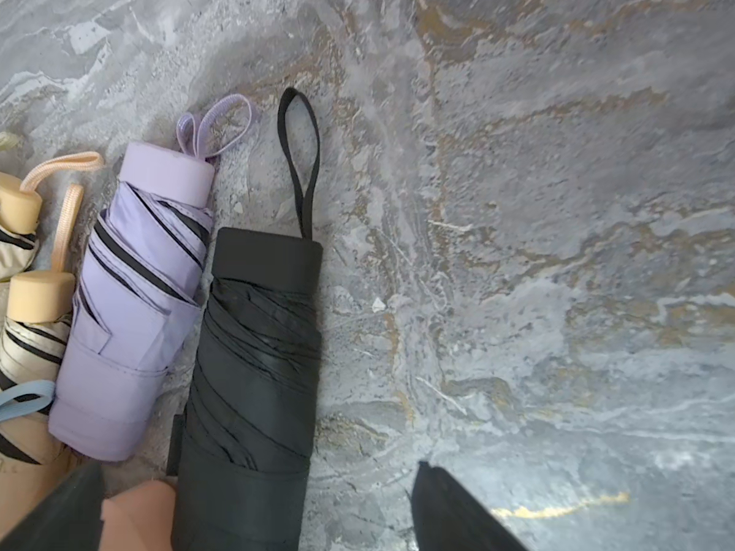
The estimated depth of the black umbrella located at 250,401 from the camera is 0.182 m.
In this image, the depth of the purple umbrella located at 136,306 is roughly 0.195 m.
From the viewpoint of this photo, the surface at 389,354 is 0.203 m away.
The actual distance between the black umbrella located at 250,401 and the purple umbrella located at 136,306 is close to 0.078 m.
